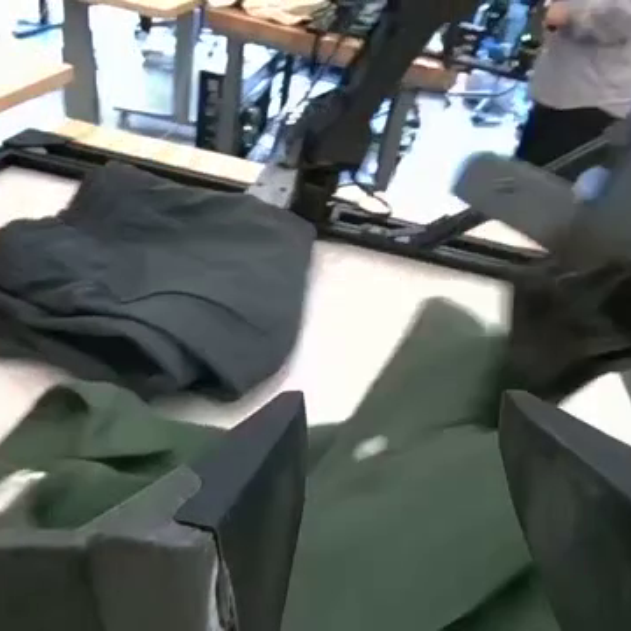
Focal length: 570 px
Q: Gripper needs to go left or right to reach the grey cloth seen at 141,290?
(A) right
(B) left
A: B
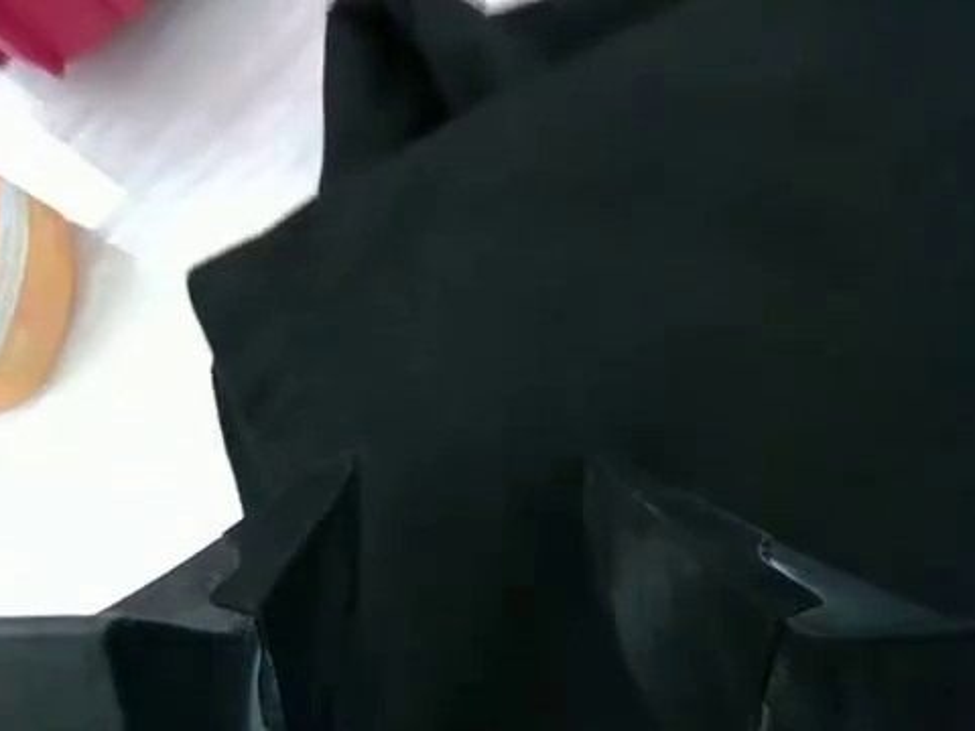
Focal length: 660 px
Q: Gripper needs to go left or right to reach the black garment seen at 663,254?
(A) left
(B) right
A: B
